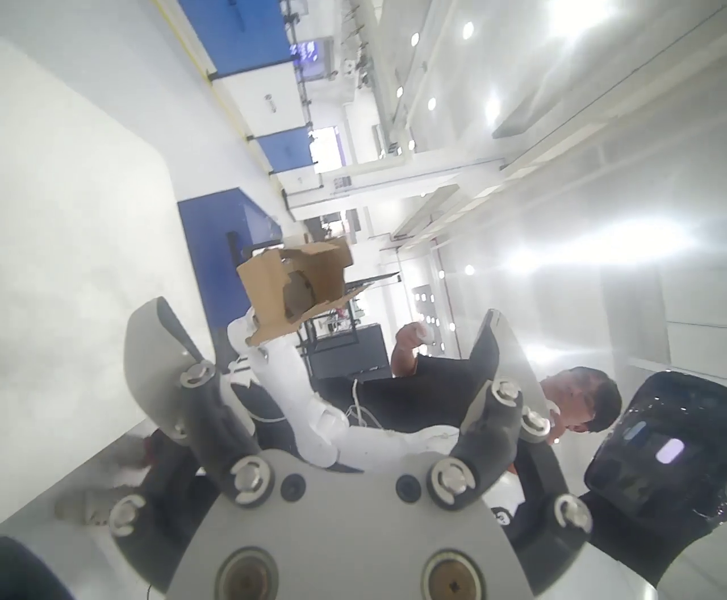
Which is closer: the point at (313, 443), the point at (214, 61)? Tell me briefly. The point at (313, 443), by the look of it.
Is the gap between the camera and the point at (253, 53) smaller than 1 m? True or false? False
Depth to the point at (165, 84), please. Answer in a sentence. I'd say 2.14 m.
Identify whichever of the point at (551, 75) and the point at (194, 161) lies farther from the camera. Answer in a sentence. That would be the point at (551, 75).
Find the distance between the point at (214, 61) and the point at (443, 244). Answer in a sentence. I'd say 6.25 m.
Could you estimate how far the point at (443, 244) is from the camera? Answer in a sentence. It's about 7.52 m away.
